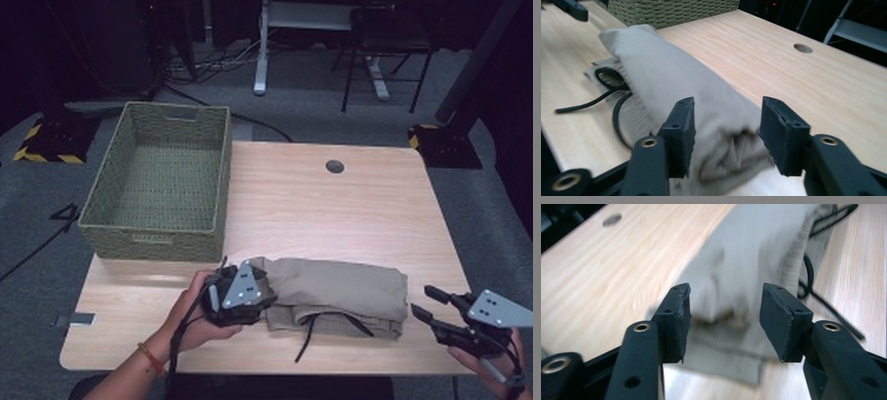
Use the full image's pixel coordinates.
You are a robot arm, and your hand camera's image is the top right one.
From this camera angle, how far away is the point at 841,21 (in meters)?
1.720

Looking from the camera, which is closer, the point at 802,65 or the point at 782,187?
the point at 782,187

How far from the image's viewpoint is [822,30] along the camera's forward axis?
1.943 meters

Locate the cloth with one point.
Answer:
(676, 78)

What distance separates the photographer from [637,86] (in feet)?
0.700

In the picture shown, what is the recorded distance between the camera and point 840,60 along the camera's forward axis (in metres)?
0.435

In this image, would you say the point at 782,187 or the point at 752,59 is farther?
the point at 752,59

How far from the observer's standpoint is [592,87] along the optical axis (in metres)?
0.268

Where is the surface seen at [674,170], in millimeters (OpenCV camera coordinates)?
(-16, 30, 73)

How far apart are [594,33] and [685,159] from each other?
0.440 meters

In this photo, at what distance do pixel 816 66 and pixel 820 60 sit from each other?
0.125ft

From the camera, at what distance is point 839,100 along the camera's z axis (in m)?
0.316

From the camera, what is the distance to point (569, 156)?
7.49 inches

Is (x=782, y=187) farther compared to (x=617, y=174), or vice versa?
(x=782, y=187)

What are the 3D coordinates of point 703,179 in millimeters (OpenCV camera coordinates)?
(-11, 83, 181)

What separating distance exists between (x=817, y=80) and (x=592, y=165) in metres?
0.393

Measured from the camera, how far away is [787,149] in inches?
2.88

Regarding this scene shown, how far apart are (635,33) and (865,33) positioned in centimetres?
212.0
